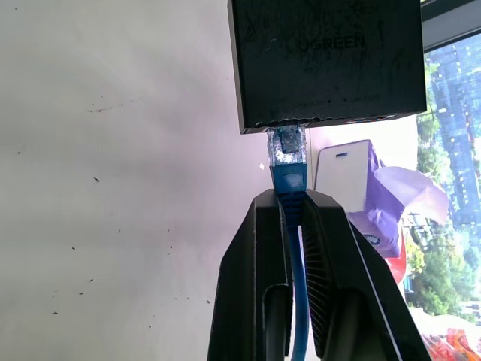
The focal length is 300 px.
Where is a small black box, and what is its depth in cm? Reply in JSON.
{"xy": [318, 63], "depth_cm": 8.1}
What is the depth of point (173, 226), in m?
0.160
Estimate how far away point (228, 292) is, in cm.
6.2
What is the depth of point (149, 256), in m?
0.146
